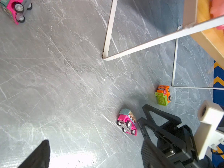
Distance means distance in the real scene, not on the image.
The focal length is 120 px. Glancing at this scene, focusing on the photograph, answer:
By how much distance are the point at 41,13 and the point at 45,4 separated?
0.02 m

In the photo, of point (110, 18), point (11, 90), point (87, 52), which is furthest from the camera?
point (110, 18)

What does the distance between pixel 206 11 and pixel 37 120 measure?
257mm

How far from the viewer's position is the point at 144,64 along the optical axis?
1.125 feet

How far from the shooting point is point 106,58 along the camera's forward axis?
0.24 metres

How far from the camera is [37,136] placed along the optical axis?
0.18m

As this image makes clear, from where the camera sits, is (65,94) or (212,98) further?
(212,98)

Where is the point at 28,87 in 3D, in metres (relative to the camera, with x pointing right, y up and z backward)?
(-0.126, -0.005, -0.169)

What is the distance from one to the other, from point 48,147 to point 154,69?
34.0 centimetres

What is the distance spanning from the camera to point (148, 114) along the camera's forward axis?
0.984ft

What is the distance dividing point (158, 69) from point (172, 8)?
0.22m

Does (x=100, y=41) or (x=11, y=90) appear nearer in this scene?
(x=11, y=90)

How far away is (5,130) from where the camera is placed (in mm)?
153

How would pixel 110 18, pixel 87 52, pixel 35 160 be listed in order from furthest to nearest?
pixel 110 18, pixel 87 52, pixel 35 160

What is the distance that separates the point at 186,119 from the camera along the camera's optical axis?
1.622 ft

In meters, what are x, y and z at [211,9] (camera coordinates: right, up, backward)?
(0.113, 0.080, -0.151)

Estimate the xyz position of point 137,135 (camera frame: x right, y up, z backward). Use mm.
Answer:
(62, -120, -324)

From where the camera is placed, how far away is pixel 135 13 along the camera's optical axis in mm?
317

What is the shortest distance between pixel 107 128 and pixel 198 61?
0.52m

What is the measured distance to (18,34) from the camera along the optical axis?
0.16 meters

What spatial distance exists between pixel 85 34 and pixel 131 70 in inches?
5.54

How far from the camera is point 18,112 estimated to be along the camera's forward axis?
162 millimetres

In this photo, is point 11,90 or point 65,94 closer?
point 11,90
